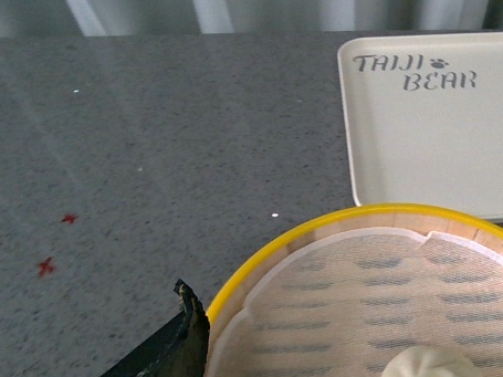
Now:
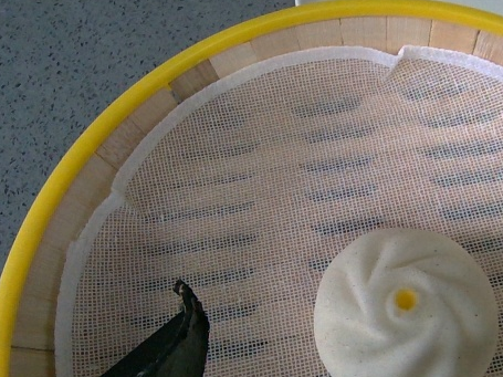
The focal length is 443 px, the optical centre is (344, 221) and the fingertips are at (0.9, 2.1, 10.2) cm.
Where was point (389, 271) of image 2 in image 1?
[430, 369]
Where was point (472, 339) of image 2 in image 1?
out of view
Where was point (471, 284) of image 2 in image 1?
out of view
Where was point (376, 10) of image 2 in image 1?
[418, 211]
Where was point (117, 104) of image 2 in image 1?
[258, 253]
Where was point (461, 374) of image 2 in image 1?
out of view
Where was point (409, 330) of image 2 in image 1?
out of view
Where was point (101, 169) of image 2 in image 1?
[240, 293]
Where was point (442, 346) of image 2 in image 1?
out of view
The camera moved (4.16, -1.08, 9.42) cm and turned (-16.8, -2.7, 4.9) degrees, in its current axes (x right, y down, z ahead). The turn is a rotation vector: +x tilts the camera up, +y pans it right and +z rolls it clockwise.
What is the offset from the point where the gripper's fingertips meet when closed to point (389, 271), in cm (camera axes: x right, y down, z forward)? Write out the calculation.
Same point in image 1: (430, 369)
Lens distortion: small
Without the rotation = (430, 369) rotated by (16.8, 2.7, -4.9) degrees = (454, 227)
Parallax in x = 454 - 389 = 65 px
Pixels from centre = 454 - 344 = 110 px
Depth = (focal length * move right - pixels from centre * move ahead) / parallax = (443 * 4.16 - 110 * 9.42) / 65 = (1842.88 - 1036.2) / 65 = 806.68 / 65 = 12.4 cm
Right of the camera = (x - centre x) * depth / focal length = (389 - 344) * 12.4 / 443 = 1.3 cm
Down from the camera = (y - centre y) * depth / focal length = (271 - 221) * 12.4 / 443 = 1.4 cm
From the fingertips = (right, down, depth) - fingertips = (1.3, 1.4, 12.4) - (0.9, 2.1, 10.2) = (0.4, -0.7, 2.2) cm
Between the fingers? no
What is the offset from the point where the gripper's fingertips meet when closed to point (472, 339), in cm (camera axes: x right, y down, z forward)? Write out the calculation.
Same point in image 1: out of view, so can't triangulate
Depth by eye: about 12.2 cm
Right of the camera = (x - centre x) * depth / focal length = (472 - 344) * 12.2 / 443 = 3.5 cm
Down from the camera = (y - centre y) * depth / focal length = (339 - 221) * 12.2 / 443 = 3.2 cm
From the fingertips = (right, down, depth) - fingertips = (3.5, 3.2, 12.2) - (0.9, 2.1, 10.2) = (2.6, 1.1, 2.0) cm
Between the fingers? no
